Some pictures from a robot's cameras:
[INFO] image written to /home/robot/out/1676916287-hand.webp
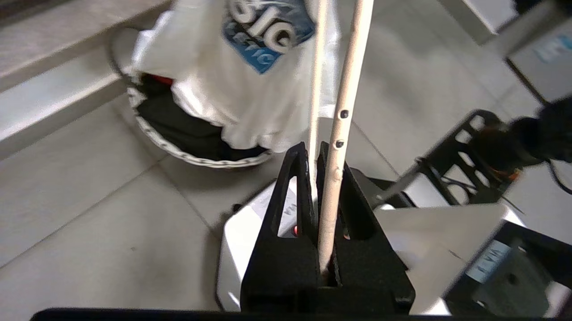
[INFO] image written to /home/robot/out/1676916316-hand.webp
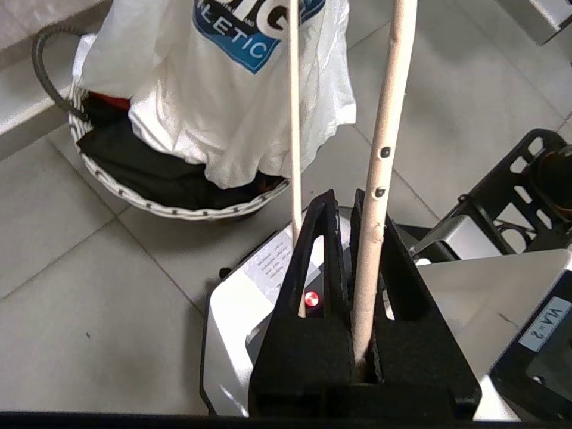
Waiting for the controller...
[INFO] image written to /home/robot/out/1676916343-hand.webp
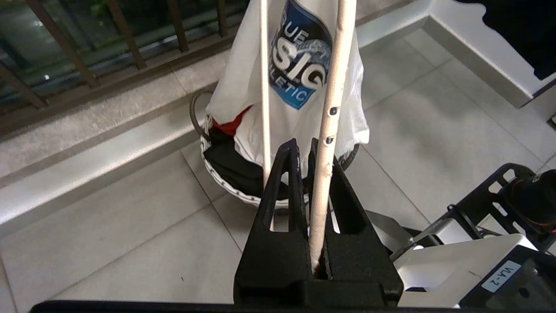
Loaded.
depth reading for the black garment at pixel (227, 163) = 682 millimetres
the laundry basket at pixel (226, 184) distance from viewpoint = 662 millimetres
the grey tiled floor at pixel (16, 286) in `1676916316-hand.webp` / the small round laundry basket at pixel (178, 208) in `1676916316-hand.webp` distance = 457 millimetres
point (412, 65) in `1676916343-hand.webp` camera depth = 1301 millimetres
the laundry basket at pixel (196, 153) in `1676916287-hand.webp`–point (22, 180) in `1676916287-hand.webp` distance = 560 millimetres
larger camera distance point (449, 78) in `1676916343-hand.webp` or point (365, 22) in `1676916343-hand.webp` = Point (449, 78) in `1676916343-hand.webp`
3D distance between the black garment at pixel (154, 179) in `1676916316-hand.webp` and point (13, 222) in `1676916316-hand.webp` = 442 millimetres
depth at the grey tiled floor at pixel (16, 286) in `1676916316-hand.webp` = 808 millimetres
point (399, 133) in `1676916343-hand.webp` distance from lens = 1153 millimetres
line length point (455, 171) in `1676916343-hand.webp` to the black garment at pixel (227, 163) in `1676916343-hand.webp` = 924 millimetres
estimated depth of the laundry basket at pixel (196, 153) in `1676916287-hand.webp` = 587 millimetres
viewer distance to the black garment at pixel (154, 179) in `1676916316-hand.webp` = 590 millimetres
